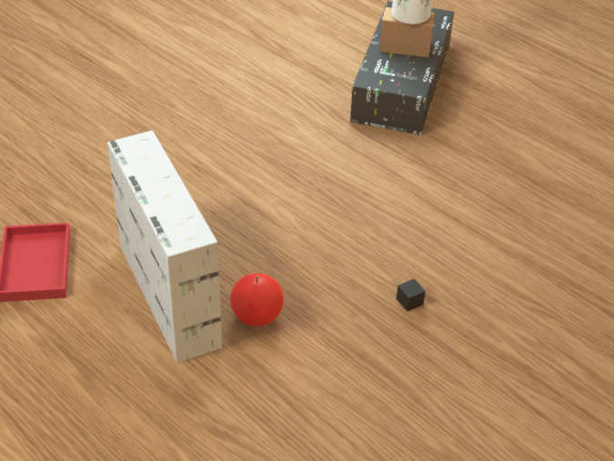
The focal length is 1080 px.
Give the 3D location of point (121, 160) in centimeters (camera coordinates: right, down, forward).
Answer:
(-20.4, -7.7, 118.5)

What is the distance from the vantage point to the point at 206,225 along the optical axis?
3.652 ft

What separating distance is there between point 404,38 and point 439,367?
520 millimetres

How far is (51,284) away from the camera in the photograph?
127.0 centimetres

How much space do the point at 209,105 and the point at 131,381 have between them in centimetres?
50.2

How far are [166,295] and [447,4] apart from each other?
834 mm

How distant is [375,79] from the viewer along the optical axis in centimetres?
148.4

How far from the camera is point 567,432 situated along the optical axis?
3.741 feet

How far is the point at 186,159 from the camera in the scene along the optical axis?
4.749ft

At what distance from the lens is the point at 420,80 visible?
1485 millimetres

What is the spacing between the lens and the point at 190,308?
1.144 meters

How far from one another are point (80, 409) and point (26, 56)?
0.676 metres

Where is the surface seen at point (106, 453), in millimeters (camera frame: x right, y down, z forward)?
(-205, 228, 1104)

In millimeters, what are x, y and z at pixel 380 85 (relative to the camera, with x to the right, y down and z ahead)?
(100, -196, 1474)

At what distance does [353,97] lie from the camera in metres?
1.484

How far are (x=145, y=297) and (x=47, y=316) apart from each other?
11.3cm

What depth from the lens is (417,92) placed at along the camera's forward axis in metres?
1.464
